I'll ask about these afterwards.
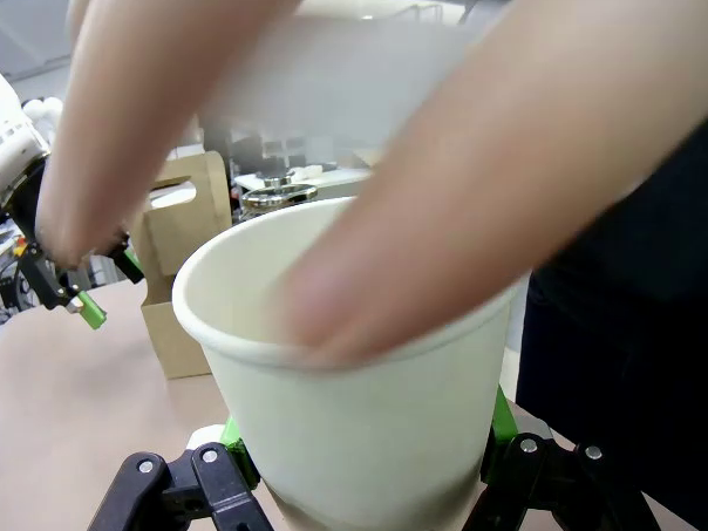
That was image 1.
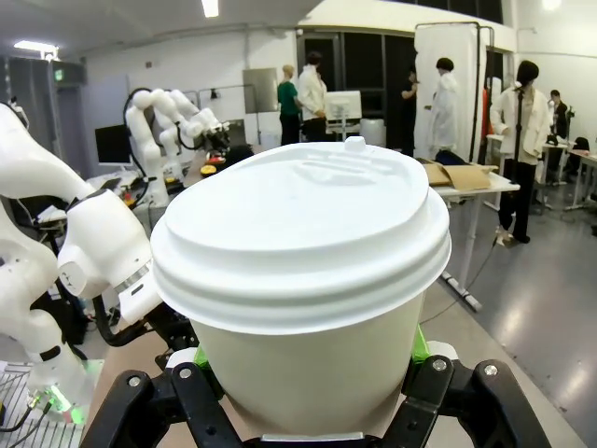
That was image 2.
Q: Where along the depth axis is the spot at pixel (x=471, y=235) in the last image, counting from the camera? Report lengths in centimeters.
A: 203.4
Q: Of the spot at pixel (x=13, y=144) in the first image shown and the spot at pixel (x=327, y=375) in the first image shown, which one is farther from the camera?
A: spot at pixel (x=13, y=144) in the first image shown
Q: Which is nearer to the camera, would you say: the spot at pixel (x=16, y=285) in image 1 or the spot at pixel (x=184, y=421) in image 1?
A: spot at pixel (x=184, y=421) in image 1
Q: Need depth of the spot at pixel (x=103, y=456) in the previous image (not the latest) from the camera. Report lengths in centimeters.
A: 31.5
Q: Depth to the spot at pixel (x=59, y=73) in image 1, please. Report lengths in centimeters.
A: 454.2
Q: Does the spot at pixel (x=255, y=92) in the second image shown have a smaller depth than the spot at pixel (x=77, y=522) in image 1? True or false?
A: false
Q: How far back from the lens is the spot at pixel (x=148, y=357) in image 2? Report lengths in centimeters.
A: 66.7
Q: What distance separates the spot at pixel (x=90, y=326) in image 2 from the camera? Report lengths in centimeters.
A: 206.8
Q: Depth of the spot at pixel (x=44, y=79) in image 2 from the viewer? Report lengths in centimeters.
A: 347.7
